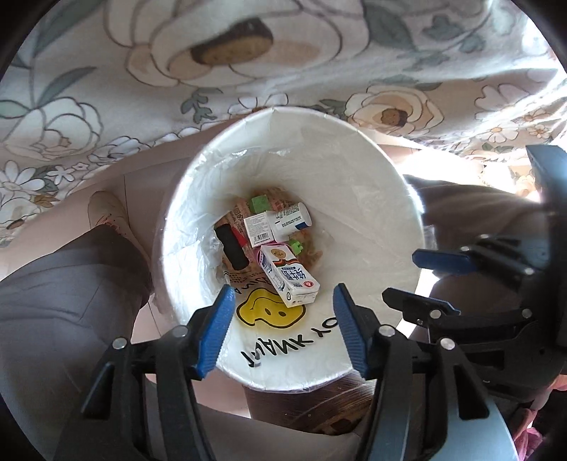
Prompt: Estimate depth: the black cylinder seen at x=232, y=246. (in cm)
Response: about 38.9 centimetres

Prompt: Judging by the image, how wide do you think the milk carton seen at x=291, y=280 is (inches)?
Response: about 2.2 inches

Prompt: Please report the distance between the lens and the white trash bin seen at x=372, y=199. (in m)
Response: about 0.233 metres

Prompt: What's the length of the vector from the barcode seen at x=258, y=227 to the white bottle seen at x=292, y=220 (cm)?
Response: about 6.4 centimetres

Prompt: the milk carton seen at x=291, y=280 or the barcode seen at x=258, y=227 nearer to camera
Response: the milk carton

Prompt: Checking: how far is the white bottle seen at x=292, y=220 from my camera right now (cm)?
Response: about 37.8 centimetres

